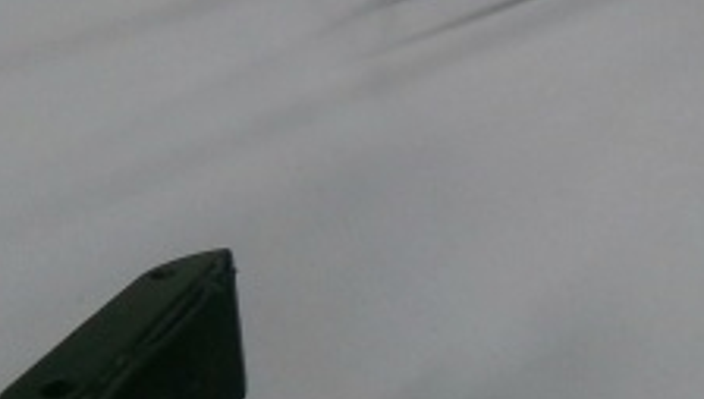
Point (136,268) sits 16.1 centimetres from the camera.
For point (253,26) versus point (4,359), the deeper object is point (253,26).
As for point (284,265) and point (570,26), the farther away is point (570,26).
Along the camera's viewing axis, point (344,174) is 17.8 centimetres out.
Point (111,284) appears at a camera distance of 15.9 centimetres.
